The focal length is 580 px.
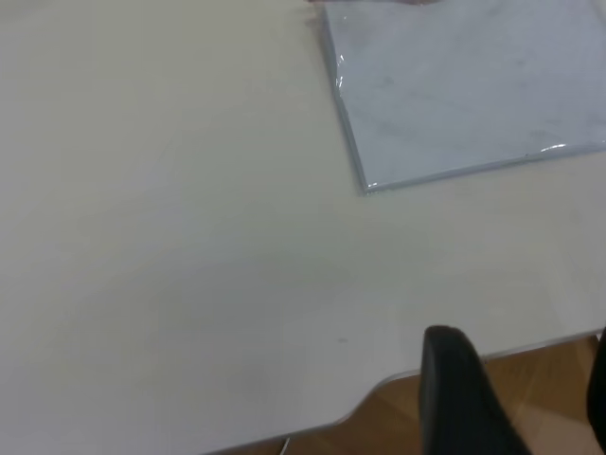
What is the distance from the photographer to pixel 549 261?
51.8 centimetres

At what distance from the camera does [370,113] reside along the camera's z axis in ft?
1.899

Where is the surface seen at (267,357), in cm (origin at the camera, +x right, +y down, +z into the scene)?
(-3.4, 10.1, 47.6)

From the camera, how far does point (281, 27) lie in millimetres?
628

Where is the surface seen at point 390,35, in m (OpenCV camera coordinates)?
(0.086, -0.212, 0.620)

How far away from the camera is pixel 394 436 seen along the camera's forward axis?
4.015ft

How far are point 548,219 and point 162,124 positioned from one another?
37.7cm

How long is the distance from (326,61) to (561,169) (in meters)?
0.258

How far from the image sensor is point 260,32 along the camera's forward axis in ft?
2.049

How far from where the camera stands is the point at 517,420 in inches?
54.52

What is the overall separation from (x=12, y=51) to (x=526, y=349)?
22.84 inches

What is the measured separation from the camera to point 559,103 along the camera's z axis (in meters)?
0.587

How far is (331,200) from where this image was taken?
1.773 feet

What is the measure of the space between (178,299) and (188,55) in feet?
0.880

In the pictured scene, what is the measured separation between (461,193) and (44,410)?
40.0 cm

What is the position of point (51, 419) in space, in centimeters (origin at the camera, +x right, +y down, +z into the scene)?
(-19.9, 14.3, 45.2)

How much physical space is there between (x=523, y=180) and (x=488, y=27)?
0.186 metres

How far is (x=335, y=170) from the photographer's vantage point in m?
0.555

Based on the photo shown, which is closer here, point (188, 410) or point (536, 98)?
point (188, 410)
